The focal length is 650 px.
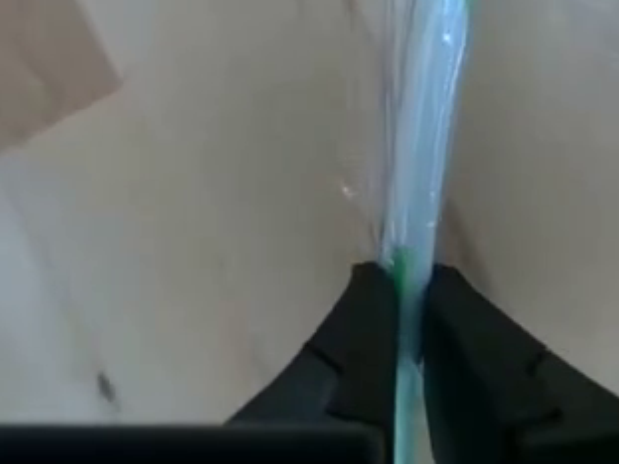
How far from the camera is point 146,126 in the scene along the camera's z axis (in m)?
0.11

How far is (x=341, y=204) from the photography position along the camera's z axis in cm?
10.9

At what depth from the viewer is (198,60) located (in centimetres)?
10.7

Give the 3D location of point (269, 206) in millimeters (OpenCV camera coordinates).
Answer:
(-7, -5, 111)

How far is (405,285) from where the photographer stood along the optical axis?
0.326 feet

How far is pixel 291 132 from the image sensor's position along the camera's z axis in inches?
4.21

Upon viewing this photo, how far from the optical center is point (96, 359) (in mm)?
128

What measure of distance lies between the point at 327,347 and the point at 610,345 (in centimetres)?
5.6

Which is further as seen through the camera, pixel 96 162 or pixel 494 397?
pixel 96 162

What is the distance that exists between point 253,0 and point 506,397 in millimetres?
72

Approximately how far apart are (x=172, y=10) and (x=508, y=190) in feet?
0.20

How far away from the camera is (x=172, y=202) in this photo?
11.5 cm

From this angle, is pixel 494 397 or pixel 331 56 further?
pixel 331 56

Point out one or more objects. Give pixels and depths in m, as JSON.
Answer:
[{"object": "green toothbrush", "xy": [428, 122], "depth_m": 0.101}]

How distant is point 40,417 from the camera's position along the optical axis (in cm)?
13.4

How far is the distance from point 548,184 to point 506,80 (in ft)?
0.06

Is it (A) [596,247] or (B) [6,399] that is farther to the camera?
(B) [6,399]

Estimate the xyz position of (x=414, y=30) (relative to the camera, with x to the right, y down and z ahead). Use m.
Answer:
(0.016, -0.031, 0.098)
